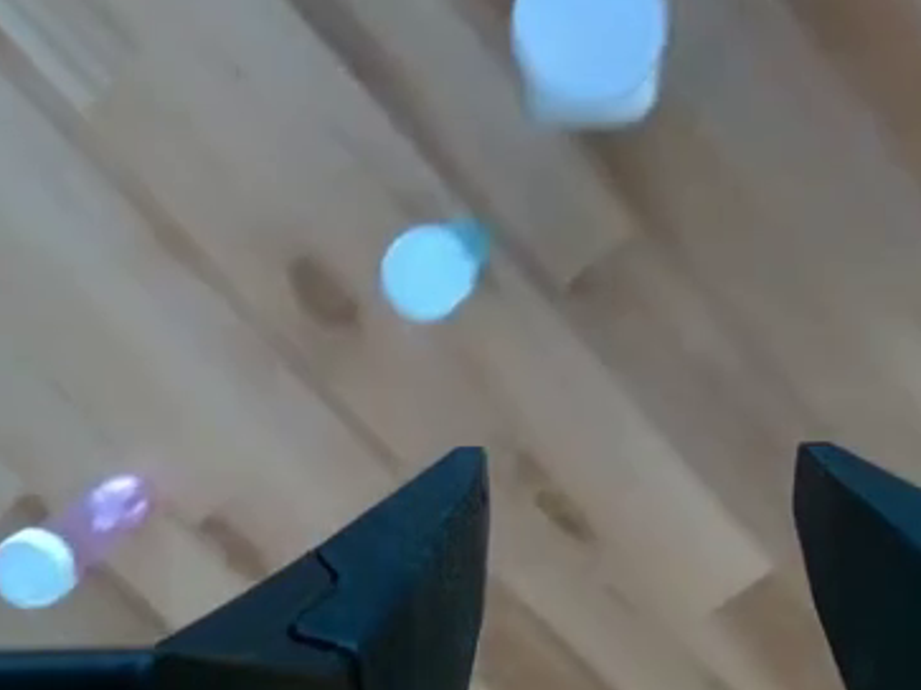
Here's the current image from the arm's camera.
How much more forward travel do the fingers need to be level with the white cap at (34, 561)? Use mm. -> Approx. 138mm.
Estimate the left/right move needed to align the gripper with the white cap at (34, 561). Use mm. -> 197mm left, roughly.
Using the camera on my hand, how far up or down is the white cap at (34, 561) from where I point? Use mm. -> The white cap at (34, 561) is 114mm down.
